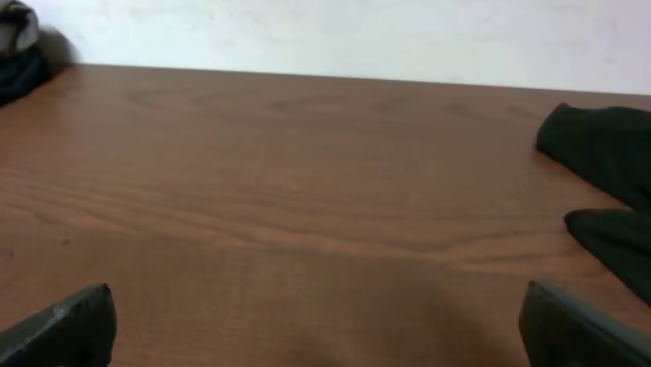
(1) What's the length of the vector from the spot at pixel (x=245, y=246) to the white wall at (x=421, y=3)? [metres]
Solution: 0.387 m
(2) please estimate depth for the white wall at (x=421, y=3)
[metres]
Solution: 0.517 m
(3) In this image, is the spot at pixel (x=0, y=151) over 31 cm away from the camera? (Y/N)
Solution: Y
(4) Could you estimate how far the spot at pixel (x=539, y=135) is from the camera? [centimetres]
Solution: 45.3 cm
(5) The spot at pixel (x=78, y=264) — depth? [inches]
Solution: 12.0 in
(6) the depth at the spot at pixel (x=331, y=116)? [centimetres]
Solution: 49.9 cm
